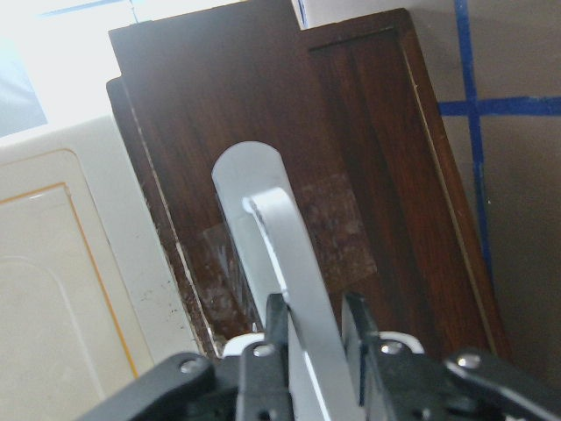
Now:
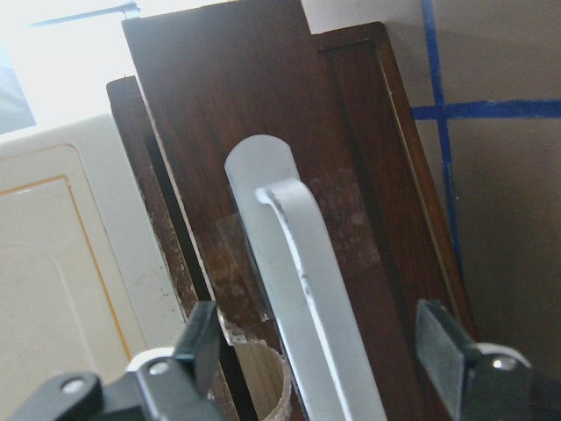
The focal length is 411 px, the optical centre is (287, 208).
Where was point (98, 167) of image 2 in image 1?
[99, 174]
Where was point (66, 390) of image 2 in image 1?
on the gripper
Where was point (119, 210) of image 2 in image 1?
[123, 220]
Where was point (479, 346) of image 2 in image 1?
on the gripper
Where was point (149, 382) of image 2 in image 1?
on the gripper
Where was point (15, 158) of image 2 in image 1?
[11, 166]
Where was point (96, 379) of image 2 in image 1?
on the gripper
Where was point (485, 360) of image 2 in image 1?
on the gripper
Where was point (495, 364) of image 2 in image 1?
on the gripper
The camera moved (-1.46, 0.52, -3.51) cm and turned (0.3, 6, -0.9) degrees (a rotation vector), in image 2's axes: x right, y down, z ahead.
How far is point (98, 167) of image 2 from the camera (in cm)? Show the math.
Same point in image 1: (99, 174)
Lens distortion: small
Without the rotation = (99, 174) rotated by (-0.3, -6, 0.9) degrees = (45, 171)
Disparity in x = 45 - 98 = -53 px
Pixels from centre = 45 - 287 = -242 px
Depth = (focal length × move right - pixels from centre × move ahead) / disparity = (411 × (-1.46) - (-242) × (-3.51)) / (-53) = (-600.06 - 849.42) / (-53) = -1449.48 / (-53) = 27.3 cm
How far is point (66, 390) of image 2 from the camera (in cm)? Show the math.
Same point in image 1: it moves with the camera, so can't triangulate
Depth ≈ 9.2 cm
